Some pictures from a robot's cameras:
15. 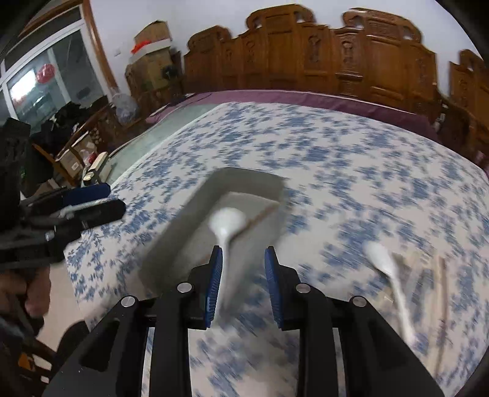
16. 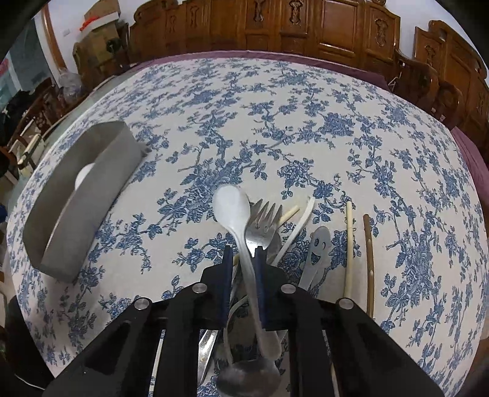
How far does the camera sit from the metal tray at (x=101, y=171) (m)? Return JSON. {"result_m": 0.159}
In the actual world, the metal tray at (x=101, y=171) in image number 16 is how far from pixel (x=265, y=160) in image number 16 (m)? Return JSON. {"result_m": 0.182}
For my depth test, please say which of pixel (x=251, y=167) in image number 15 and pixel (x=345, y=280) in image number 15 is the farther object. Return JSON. {"result": "pixel (x=251, y=167) in image number 15"}
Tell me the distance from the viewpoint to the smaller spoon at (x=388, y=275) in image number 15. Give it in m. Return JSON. {"result_m": 0.157}
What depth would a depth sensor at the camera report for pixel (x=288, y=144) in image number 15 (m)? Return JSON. {"result_m": 0.396}
